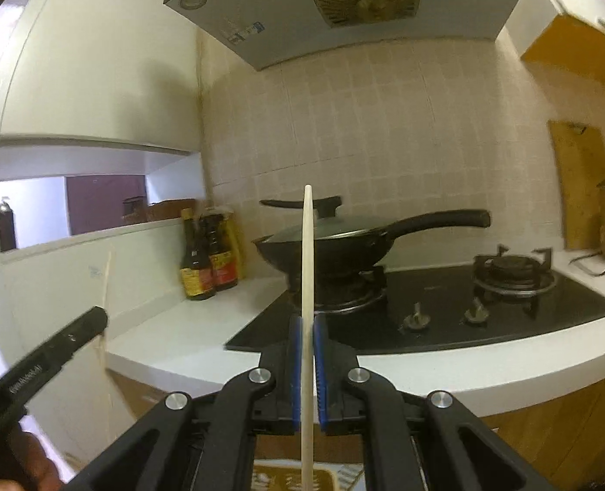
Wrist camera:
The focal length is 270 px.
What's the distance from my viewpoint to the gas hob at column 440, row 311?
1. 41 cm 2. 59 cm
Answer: 1
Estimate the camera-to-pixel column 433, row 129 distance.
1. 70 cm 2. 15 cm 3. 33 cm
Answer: 1
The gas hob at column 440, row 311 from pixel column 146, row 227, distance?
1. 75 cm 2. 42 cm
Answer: 1
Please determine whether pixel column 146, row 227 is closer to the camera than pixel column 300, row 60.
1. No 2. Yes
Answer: 2
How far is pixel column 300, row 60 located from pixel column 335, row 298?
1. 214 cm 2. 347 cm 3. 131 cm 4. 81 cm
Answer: 4
